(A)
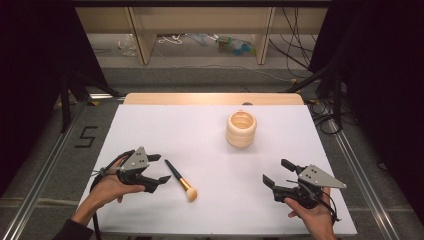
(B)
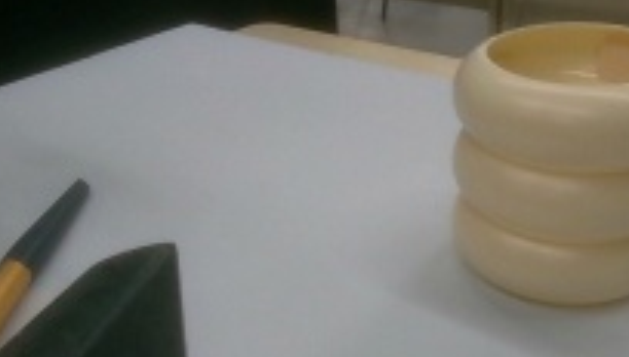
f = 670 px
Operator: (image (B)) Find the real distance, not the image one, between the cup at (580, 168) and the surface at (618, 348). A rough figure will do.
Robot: 8 cm
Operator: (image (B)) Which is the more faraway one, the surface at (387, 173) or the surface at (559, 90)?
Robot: the surface at (387, 173)
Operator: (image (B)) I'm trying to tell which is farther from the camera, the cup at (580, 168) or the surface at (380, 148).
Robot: the surface at (380, 148)
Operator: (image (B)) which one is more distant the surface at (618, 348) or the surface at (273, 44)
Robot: the surface at (273, 44)
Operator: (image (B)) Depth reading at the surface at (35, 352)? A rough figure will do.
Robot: 7 cm
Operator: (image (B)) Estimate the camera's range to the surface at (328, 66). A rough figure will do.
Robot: 57 cm
